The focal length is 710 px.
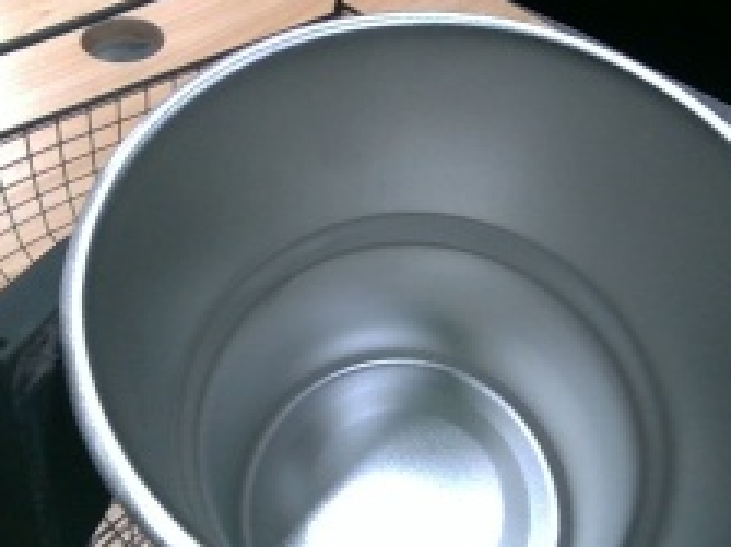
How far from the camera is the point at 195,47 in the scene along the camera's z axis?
1.472 ft

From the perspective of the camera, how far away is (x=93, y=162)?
0.370 m

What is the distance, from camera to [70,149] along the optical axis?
14.84 inches

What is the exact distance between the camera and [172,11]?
1.550 ft

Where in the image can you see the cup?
(444,365)

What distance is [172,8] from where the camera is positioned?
47.4 cm

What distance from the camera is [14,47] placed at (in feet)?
0.781

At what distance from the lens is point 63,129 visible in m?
0.388
